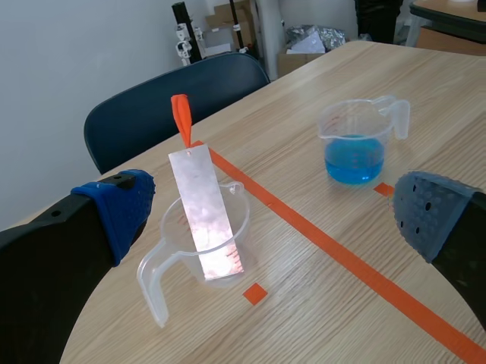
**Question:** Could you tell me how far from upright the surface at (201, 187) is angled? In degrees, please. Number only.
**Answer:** 35

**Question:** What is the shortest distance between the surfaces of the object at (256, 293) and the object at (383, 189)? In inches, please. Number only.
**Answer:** 7.8

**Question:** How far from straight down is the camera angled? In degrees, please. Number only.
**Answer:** 50

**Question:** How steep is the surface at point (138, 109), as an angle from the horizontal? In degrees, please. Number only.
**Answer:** 54

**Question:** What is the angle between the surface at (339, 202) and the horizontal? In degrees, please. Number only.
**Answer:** 0

